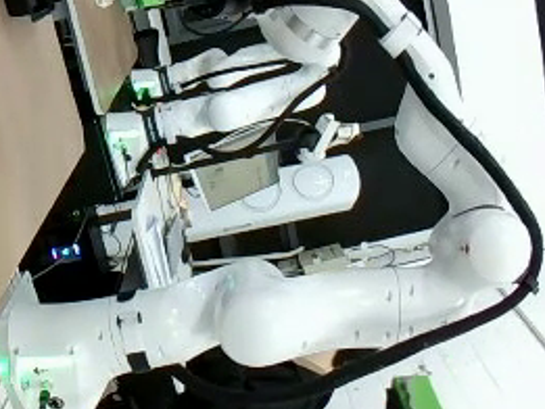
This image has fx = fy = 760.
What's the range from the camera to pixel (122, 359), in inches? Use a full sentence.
From the lens, pixel (122, 359) is about 39.2 in away.
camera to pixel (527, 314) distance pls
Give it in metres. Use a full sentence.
Looking through the camera, pixel (527, 314) is about 4.450 m away.
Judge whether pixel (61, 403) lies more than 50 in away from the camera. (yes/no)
no
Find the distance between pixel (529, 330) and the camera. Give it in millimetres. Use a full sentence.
Looking through the camera, pixel (529, 330) is about 4269 mm away.
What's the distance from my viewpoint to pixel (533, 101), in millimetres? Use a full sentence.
From the viewpoint of this photo, pixel (533, 101) is 4906 mm away.
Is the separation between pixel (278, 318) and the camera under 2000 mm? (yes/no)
yes
